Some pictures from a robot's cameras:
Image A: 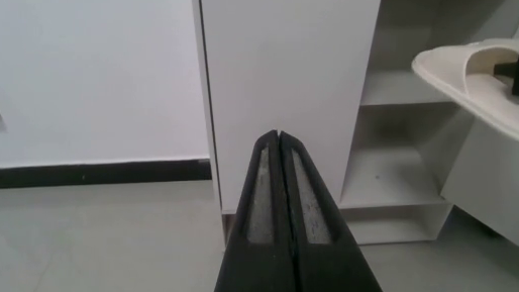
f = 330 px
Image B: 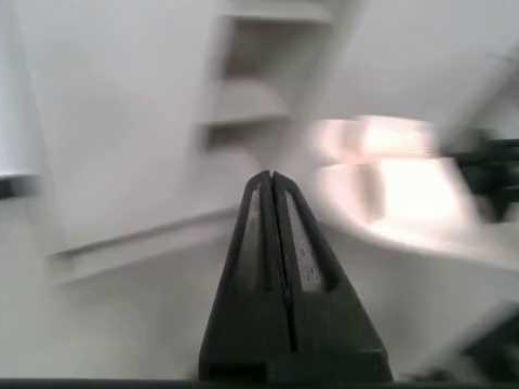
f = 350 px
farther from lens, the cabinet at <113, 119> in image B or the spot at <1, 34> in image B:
The cabinet at <113, 119> in image B
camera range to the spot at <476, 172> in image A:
569 mm
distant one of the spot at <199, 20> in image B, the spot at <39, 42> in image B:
The spot at <199, 20> in image B
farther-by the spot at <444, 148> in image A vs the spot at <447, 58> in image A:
276 mm
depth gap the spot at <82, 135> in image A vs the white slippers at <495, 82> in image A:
401 mm
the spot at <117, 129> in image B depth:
418 mm
